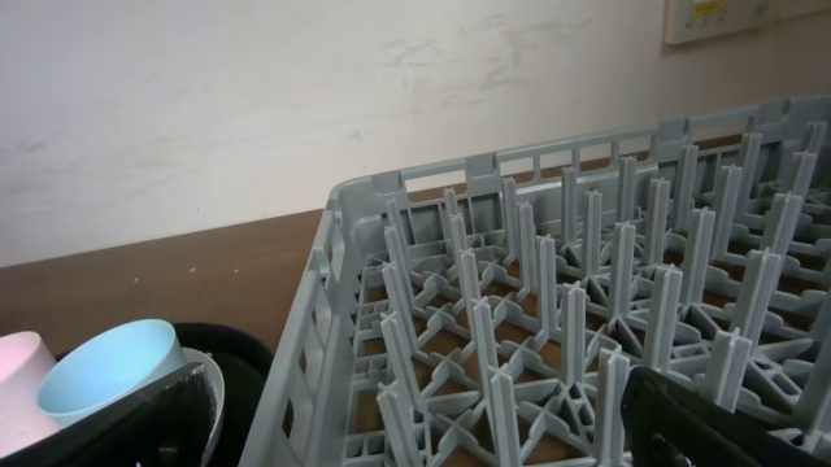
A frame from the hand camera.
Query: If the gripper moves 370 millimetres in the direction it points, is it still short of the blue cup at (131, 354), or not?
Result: No.
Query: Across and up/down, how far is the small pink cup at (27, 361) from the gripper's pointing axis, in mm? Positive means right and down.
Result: (-246, 114)
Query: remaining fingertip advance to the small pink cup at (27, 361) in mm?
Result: 135
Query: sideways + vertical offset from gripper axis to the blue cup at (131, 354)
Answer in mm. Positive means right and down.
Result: (-193, 124)
